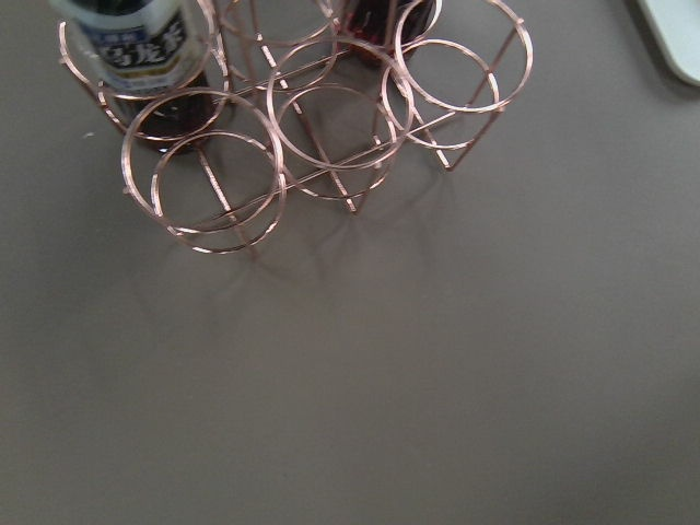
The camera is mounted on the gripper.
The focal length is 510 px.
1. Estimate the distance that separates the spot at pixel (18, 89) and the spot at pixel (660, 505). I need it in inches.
23.8 inches
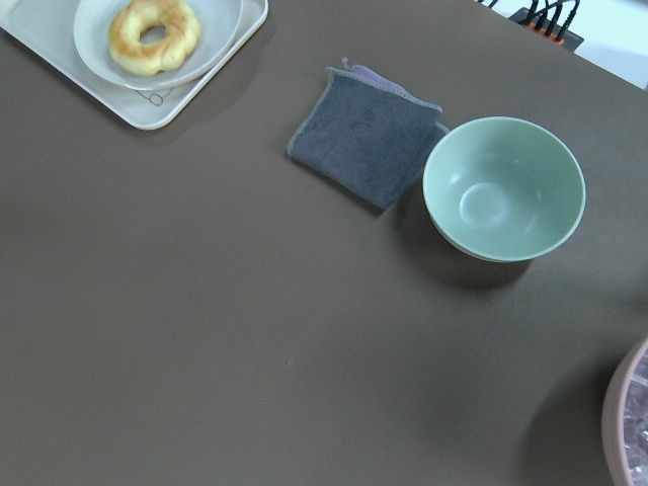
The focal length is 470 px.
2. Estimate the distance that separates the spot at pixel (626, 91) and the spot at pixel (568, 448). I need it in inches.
13.9 inches
